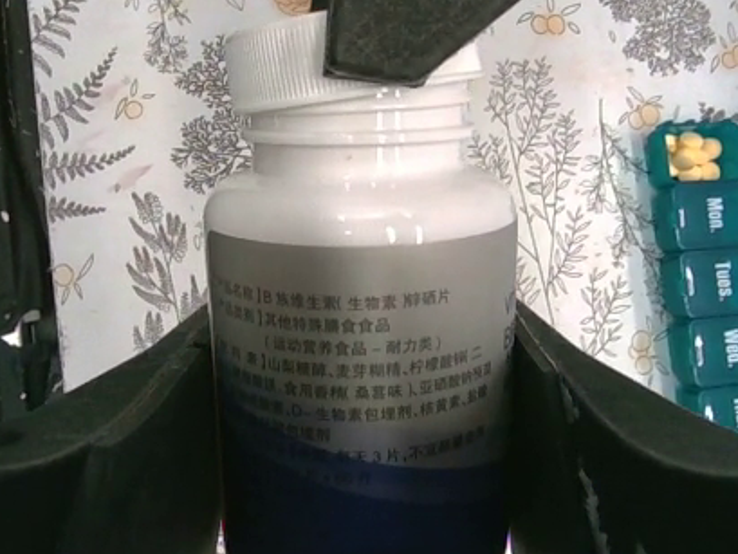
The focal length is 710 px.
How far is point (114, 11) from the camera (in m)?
0.299
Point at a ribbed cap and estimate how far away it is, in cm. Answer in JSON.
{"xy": [275, 64], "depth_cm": 9.6}
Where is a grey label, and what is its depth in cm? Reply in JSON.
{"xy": [367, 352], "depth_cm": 9.5}
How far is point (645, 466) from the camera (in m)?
0.065
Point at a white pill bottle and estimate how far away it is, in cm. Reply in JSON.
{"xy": [363, 246], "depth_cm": 9.3}
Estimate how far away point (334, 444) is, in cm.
9.8
